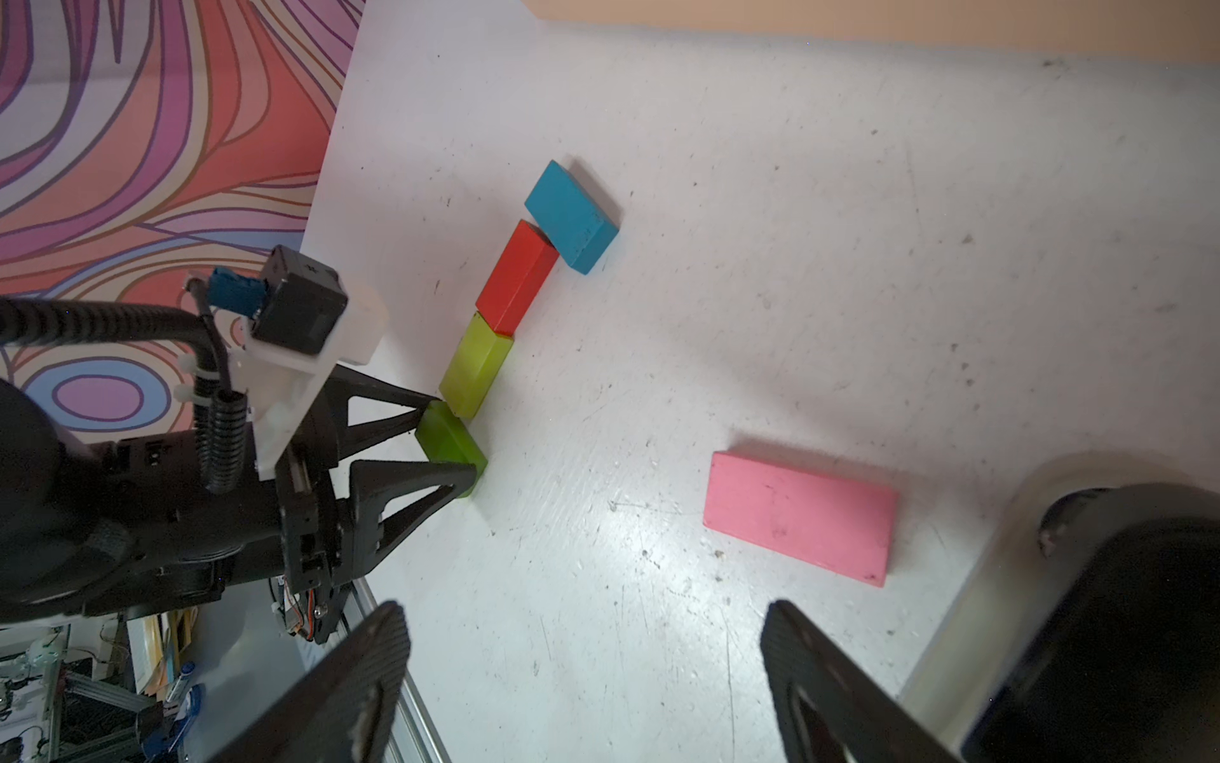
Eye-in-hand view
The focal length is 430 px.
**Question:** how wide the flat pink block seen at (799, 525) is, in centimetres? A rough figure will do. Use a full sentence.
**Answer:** The flat pink block seen at (799, 525) is approximately 3 centimetres in width.

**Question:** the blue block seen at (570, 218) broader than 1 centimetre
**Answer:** yes

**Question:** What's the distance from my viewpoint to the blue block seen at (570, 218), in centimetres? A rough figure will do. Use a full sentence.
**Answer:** The blue block seen at (570, 218) appears at a camera distance of 24 centimetres.

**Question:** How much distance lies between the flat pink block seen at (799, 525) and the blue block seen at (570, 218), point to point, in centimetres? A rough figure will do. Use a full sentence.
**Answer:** The flat pink block seen at (799, 525) and the blue block seen at (570, 218) sit about 18 centimetres from each other.

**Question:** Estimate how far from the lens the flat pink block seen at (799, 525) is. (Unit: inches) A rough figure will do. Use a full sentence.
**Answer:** From the lens, the flat pink block seen at (799, 525) is about 6 inches away.

